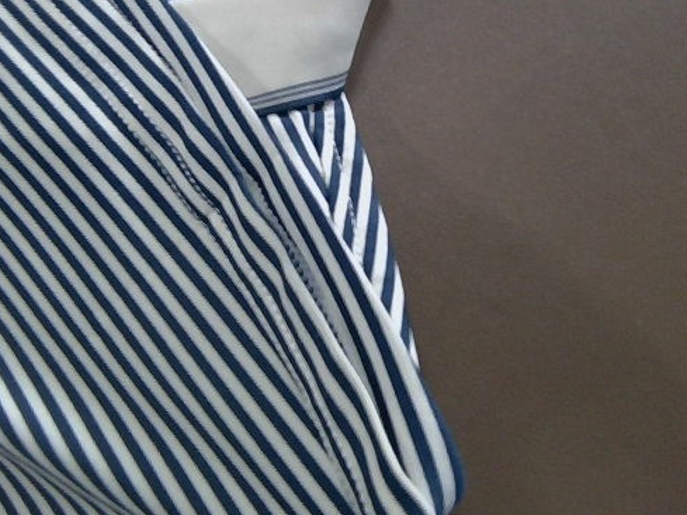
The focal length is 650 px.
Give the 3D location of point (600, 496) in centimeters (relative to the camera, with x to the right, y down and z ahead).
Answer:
(7.2, 6.7, 18.5)

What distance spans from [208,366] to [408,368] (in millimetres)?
56

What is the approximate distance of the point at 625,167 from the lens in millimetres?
189

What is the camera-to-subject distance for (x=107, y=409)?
0.614 feet

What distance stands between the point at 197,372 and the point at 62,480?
0.049 metres

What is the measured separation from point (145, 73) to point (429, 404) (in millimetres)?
125

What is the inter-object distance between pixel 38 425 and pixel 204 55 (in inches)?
4.54

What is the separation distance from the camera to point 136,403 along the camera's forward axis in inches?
7.37

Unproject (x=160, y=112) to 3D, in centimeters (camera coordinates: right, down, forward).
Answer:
(-5.4, -4.3, 18.9)

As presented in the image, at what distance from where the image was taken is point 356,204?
0.619 feet

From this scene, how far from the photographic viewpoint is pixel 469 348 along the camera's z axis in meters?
0.191

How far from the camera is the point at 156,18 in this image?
0.190 m

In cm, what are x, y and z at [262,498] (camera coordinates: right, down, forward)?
(-2.2, 6.6, 18.0)

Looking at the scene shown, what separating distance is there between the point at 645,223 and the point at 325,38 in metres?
0.108

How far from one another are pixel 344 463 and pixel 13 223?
123 mm

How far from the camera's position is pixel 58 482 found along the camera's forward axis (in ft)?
0.616

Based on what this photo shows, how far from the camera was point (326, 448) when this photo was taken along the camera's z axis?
0.176 meters

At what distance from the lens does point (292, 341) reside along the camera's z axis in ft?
0.583
